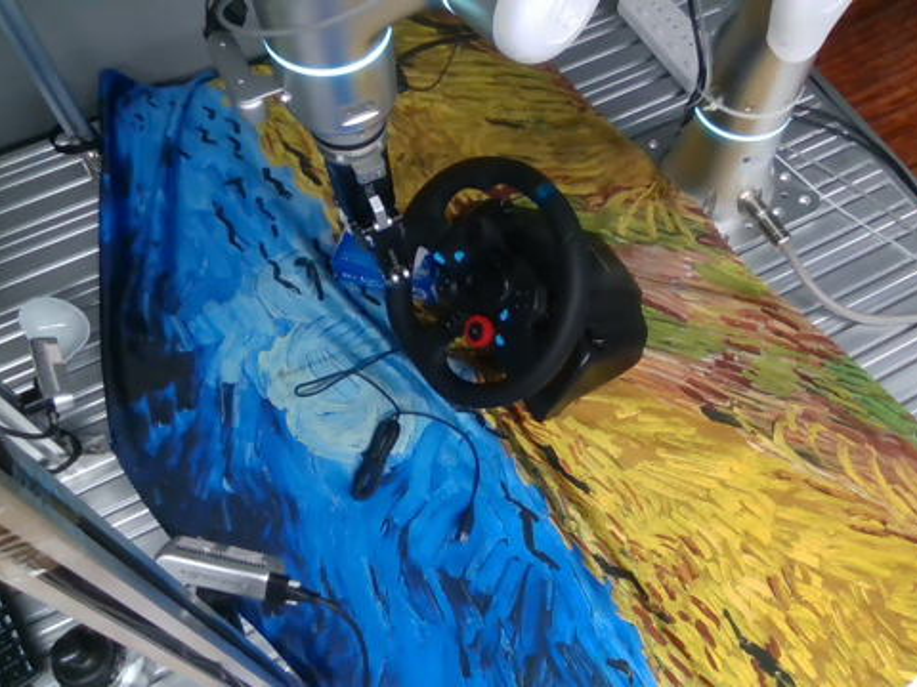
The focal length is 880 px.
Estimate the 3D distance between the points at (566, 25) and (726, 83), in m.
0.435
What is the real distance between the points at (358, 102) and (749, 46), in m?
0.475
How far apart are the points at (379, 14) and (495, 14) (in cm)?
10.2
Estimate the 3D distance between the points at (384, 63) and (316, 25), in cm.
8.9
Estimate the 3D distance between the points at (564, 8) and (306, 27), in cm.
18.5
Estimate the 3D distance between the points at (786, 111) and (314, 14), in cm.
63.1
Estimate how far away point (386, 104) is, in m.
0.738
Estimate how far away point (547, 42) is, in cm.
63.7
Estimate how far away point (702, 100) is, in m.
1.070
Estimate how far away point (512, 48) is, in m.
0.631
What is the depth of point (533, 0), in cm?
60.0
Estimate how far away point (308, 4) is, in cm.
61.3
